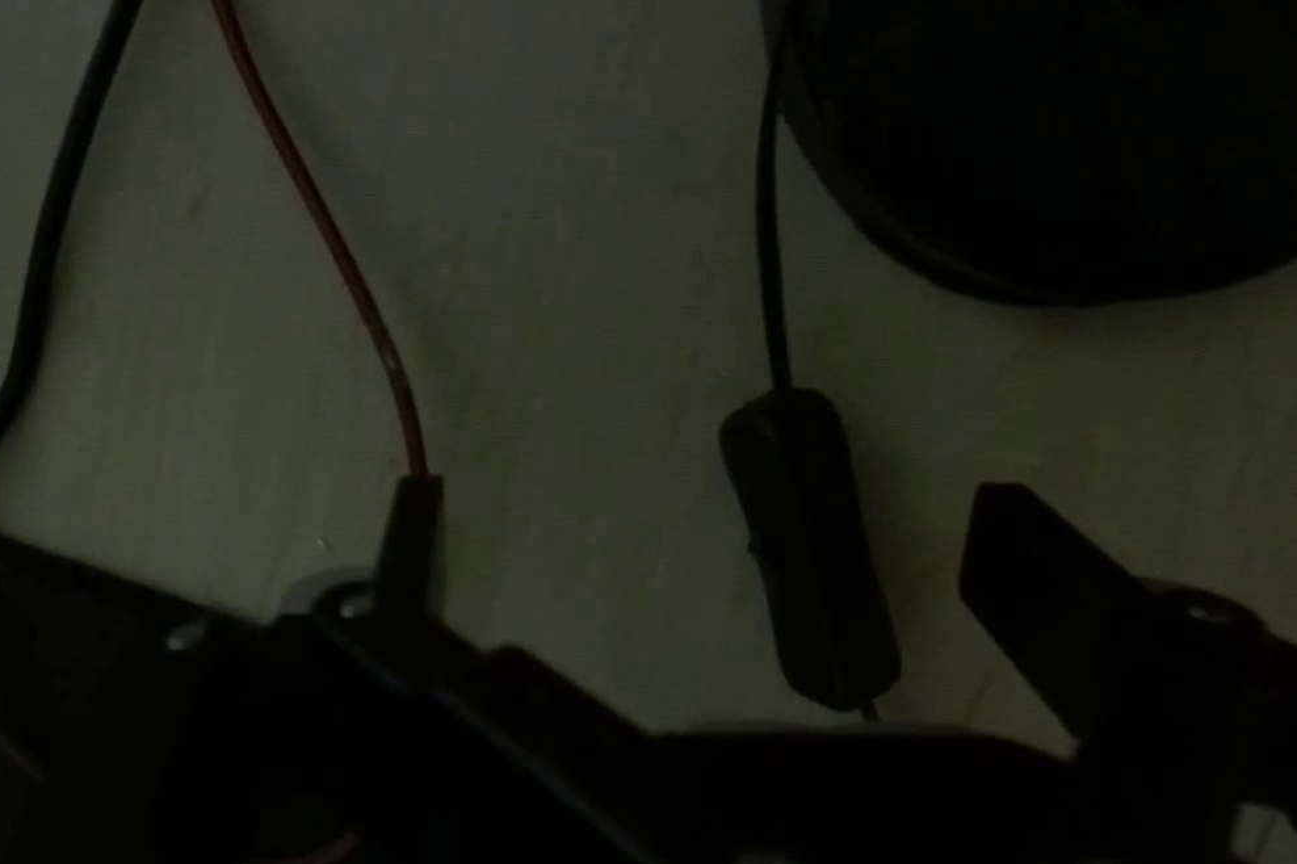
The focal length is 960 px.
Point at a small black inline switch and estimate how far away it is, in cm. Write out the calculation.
Location: (809, 552)
Edges: (769, 392), (855, 707)
Size in the image = √((855 − 769)² + (707 − 392)²) = 327 px
Real size ≈ 5.8 cm
Depth = focal length × real size / size in the image = 960 × 5.8 / 327 = 17.0 cm
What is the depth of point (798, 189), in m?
0.176
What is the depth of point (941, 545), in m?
0.187
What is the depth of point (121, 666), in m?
0.102
